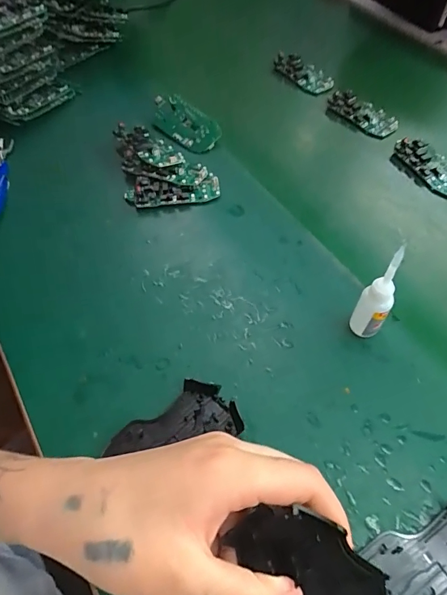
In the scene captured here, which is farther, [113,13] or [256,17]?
[256,17]

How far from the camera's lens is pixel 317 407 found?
322 millimetres

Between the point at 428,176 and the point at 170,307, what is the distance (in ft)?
1.060

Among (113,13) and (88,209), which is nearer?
(88,209)

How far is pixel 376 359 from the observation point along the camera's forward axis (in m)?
0.340

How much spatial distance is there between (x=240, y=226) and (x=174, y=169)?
0.101 metres

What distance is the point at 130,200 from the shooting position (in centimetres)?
44.0

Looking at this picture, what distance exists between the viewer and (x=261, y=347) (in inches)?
13.70

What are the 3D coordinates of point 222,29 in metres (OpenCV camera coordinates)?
(-0.003, -0.588, 0.910)

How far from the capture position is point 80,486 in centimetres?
19.2

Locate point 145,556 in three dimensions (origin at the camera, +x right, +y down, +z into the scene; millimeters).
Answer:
(-32, 105, 169)

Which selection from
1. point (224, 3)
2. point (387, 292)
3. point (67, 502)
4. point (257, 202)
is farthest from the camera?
point (224, 3)

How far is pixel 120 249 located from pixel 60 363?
12.4cm

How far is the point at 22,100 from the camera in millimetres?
500

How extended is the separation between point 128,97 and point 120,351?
423 millimetres

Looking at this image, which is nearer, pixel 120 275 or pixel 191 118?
pixel 120 275

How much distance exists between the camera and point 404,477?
29.1 centimetres

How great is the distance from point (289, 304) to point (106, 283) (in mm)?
168

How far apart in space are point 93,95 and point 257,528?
554mm

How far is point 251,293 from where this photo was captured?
376 mm

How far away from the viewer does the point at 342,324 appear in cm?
35.8

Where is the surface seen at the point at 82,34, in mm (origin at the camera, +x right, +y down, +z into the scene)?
(-191, -356, 563)

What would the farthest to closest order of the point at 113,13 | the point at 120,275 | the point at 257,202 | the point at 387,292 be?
the point at 113,13 > the point at 257,202 > the point at 120,275 > the point at 387,292
